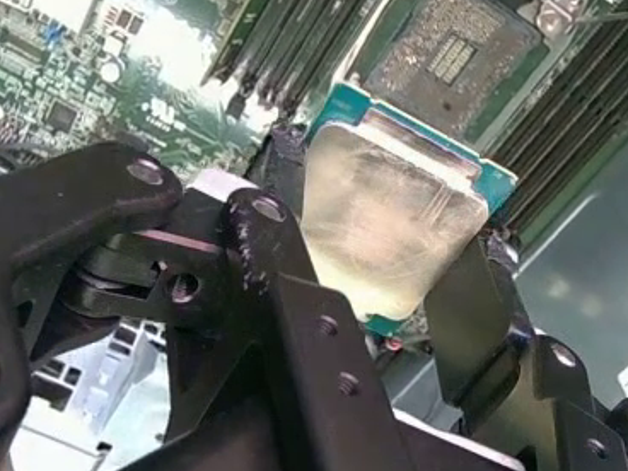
[INFO] lens-to-spot at (289,413) distance: 7.3 centimetres
[INFO] far object the spot at (258,248) vs the spot at (308,87): The spot at (308,87)
[INFO] the spot at (244,115) distance to camera: 30.1 centimetres
[INFO] the spot at (348,384) z-depth: 7.9 centimetres
[INFO] depth of the spot at (55,2): 27.3 centimetres
[INFO] the spot at (251,405) depth (from camera): 7.8 centimetres
[INFO] estimated 3D distance, the spot at (348,384) to the spot at (258,248): 2.9 centimetres
